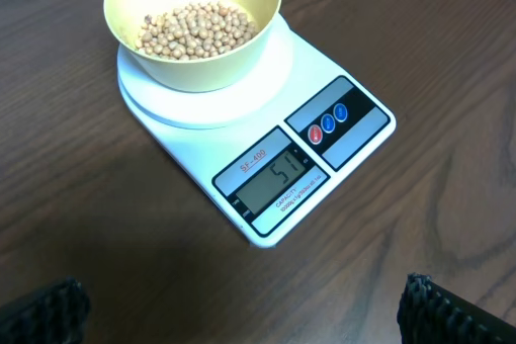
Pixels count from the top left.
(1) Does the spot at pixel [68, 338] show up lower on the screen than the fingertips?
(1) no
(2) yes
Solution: (2)
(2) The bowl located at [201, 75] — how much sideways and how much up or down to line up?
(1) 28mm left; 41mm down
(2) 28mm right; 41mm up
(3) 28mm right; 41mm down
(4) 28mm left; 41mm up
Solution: (4)
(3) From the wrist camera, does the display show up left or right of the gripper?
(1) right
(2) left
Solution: (1)
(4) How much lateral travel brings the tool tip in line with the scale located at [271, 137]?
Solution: 19mm right
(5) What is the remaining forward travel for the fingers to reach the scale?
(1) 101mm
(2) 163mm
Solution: (2)
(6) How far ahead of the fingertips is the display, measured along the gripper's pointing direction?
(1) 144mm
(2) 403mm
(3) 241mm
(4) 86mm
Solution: (1)
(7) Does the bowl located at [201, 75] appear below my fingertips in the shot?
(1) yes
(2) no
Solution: (2)
